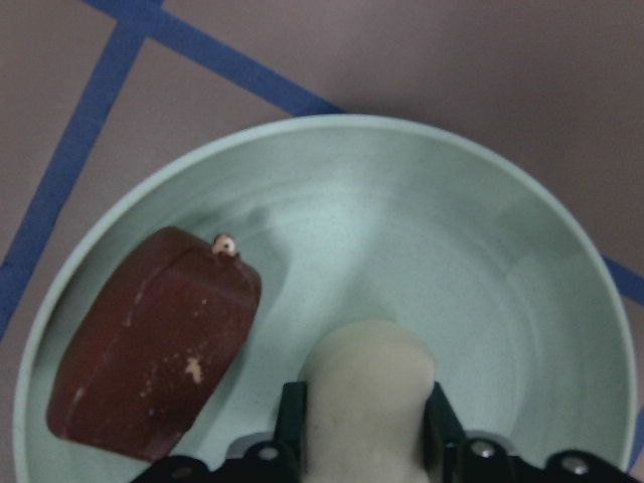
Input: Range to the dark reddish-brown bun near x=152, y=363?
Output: Roughly 118mm.
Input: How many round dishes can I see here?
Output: Just one.
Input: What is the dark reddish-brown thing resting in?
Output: It is resting in a pale green round dish.
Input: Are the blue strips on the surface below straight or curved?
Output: The blue strips are straight.
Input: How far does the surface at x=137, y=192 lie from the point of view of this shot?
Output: Roughly 130mm.
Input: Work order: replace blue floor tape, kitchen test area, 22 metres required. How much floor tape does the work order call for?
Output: The work order calls for 22 metres of tape.
